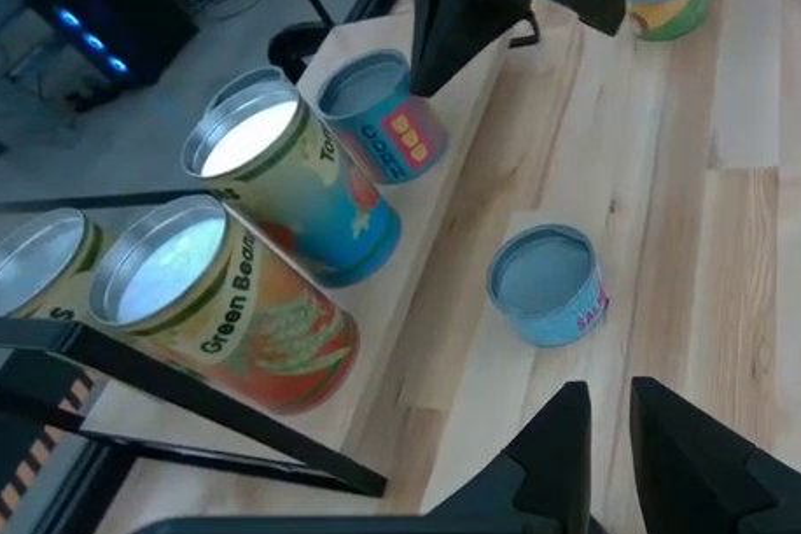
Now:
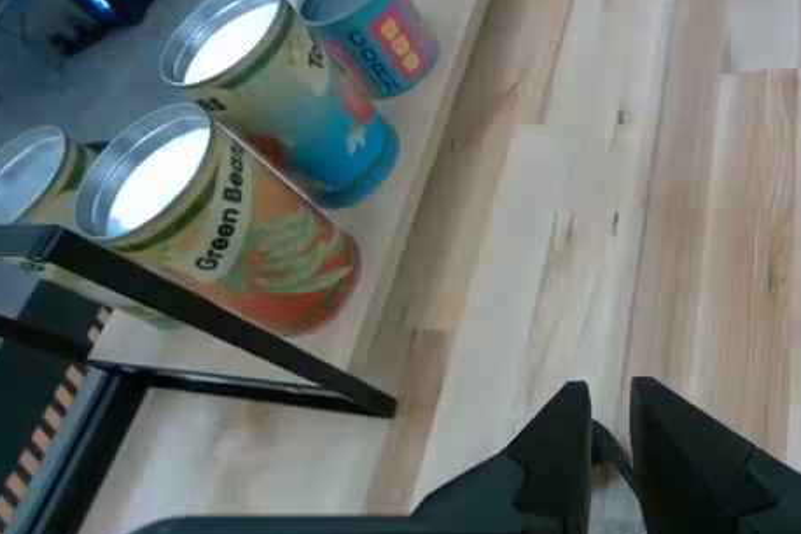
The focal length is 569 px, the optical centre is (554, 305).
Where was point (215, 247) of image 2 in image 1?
[221, 332]
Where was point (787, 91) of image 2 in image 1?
[769, 188]
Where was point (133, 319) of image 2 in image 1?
[129, 393]
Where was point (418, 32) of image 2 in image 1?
[428, 127]
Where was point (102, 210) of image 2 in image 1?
[114, 295]
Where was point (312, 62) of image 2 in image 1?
[324, 155]
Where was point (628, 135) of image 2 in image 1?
[619, 224]
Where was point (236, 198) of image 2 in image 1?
[245, 286]
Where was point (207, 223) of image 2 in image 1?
[215, 310]
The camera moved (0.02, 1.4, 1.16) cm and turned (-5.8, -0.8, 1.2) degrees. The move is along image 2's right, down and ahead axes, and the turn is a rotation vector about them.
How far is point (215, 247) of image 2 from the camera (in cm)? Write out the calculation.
In image 1: (221, 332)
Lens distortion: small
With the camera's turn undone = (221, 332) rotated by (5.8, 0.8, -1.2) degrees = (232, 281)
Parallax in y = 281 - 247 = 34 px
Pixels from centre = 281 - 305 = -24 px
Depth = (focal length * move down - pixels from centre * move ahead) / parallax = (569 * 1.4 - (-24) * 1.16) / 34 = (796.6 - (-27.84)) / 34 = 824.44 / 34 = 24.2 cm
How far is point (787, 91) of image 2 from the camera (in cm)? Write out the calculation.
In image 1: (769, 188)
Lens distortion: small
With the camera's turn undone = (769, 188) rotated by (5.8, 0.8, -1.2) degrees = (781, 121)
Parallax in y = 121 - 91 = 30 px
Pixels from centre = 121 - 305 = -184 px
Depth = (focal length * move down - pixels from centre * move ahead) / parallax = (569 * 1.4 - (-184) * 1.16) / 30 = (796.6 - (-213.44)) / 30 = 1010.04 / 30 = 33.7 cm
